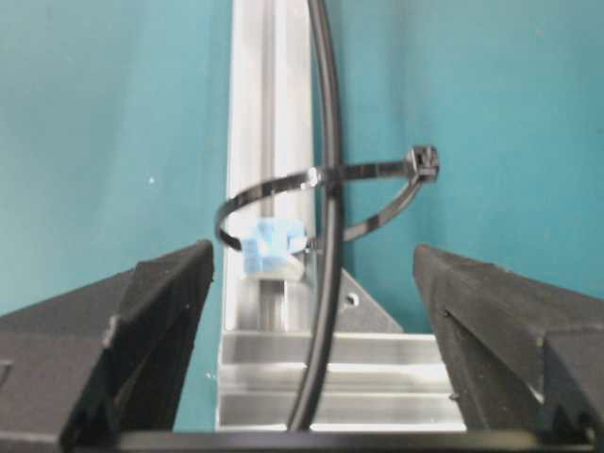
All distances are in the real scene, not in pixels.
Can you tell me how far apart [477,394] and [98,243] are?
0.152m

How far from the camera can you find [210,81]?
10.17 inches

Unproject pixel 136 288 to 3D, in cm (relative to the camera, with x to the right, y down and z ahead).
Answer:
(-2.7, 0.9, 10.4)

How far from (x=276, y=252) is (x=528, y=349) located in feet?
0.371

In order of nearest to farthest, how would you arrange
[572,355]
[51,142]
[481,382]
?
1. [572,355]
2. [481,382]
3. [51,142]

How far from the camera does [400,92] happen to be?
27.2cm

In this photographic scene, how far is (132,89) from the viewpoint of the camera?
25.1 cm

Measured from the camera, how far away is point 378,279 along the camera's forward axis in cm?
23.4

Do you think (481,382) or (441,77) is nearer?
(481,382)

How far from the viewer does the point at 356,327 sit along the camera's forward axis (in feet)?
0.656

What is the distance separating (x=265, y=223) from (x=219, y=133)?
0.066 metres

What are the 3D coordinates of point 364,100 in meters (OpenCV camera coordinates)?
(0.029, -0.059, 0.267)

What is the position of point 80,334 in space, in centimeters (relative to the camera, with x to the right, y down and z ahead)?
(-2.9, 1.3, 8.1)

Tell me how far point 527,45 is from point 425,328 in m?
0.156

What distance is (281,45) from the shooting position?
239 millimetres

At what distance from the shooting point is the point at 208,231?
0.231 metres

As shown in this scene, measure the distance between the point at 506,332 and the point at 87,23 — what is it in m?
0.230

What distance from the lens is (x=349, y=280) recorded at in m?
0.207

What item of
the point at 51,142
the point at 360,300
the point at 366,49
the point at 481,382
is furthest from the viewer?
the point at 366,49

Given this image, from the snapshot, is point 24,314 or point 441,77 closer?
point 24,314

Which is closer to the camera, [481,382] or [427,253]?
[481,382]

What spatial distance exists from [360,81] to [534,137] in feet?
0.268

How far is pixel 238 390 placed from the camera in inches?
7.25
